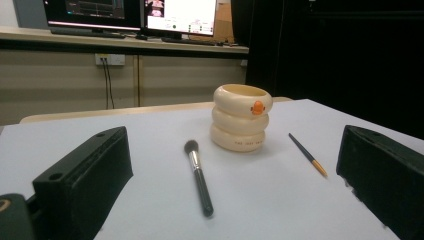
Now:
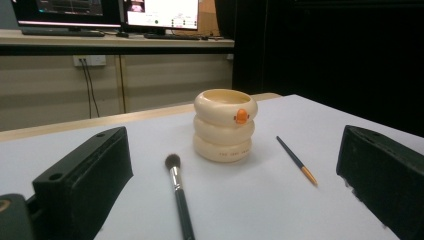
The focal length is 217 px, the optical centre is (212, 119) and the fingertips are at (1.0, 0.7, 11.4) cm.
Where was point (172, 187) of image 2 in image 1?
[191, 168]
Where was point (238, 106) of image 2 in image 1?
[255, 98]
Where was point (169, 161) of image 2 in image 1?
[188, 146]
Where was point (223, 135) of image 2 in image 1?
[239, 125]
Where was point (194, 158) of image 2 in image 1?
[211, 146]
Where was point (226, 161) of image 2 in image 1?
[241, 150]
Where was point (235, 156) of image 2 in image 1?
[250, 146]
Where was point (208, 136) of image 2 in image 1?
[225, 125]
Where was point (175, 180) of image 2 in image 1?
[194, 161]
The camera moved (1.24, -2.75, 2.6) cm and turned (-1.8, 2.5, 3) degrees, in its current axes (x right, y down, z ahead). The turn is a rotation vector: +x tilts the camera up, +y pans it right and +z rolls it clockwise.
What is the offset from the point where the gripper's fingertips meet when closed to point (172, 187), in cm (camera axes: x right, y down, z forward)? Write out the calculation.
In image 1: (191, 168)
Lens distortion: small
Without the rotation = (191, 168) rotated by (1.8, -2.5, -3) degrees = (184, 162)
Shift in y = 162 - 187 = -25 px
Pixels from centre = 162 - 119 = 43 px
Depth = (focal length * move down - pixels from centre * move ahead) / shift = (217 * (-2.75) - 43 * 2.6) / (-25) = (-596.75 - 111.8) / (-25) = -708.55 / (-25) = 28.3 cm
Right of the camera = (x - centre x) * depth / focal length = (172 - 212) * 28.3 / 217 = -5.2 cm
Down from the camera = (y - centre y) * depth / focal length = (187 - 119) * 28.3 / 217 = 8.9 cm
From the fingertips = (right, down, depth) - fingertips = (-5.2, 8.9, 28.3) - (1.0, 0.7, 11.4) = (-6.2, 8.2, 16.9) cm
Between the fingers? no
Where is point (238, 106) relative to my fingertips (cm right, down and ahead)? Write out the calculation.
In image 1: (255, 98)
Lens distortion: small
Without the rotation = (255, 98) rotated by (1.8, -2.5, -3) degrees = (244, 89)
Shift in y = 89 - 106 = -17 px
Pixels from centre = 89 - 119 = -30 px
Depth = (focal length * move down - pixels from centre * move ahead) / shift = (217 * (-2.75) - (-30) * 2.6) / (-17) = (-596.75 - (-78)) / (-17) = -518.75 / (-17) = 30.5 cm
Right of the camera = (x - centre x) * depth / focal length = (238 - 212) * 30.5 / 217 = 3.7 cm
Down from the camera = (y - centre y) * depth / focal length = (106 - 119) * 30.5 / 217 = -1.8 cm
From the fingertips = (right, down, depth) - fingertips = (3.7, -1.8, 30.5) - (1.0, 0.7, 11.4) = (2.7, -2.5, 19.1) cm
Between the fingers? no
